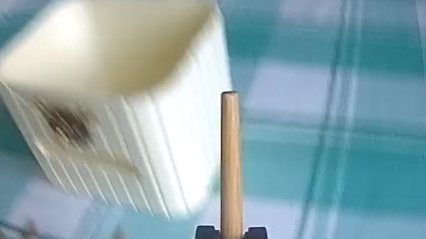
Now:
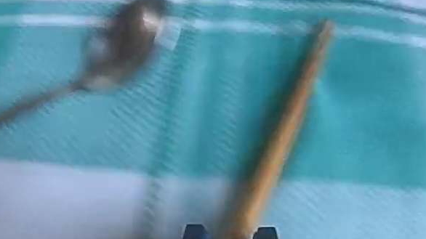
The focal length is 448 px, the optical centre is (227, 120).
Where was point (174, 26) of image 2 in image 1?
out of view
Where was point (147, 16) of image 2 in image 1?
out of view
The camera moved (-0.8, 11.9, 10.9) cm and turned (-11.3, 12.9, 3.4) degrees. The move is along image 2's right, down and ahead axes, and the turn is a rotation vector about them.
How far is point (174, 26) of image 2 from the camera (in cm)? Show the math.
Match in image 1: out of view, so can't triangulate
Depth by eye ≈ 18.7 cm
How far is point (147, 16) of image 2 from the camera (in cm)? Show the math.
Match in image 1: out of view, so can't triangulate
Depth by eye ≈ 16.6 cm
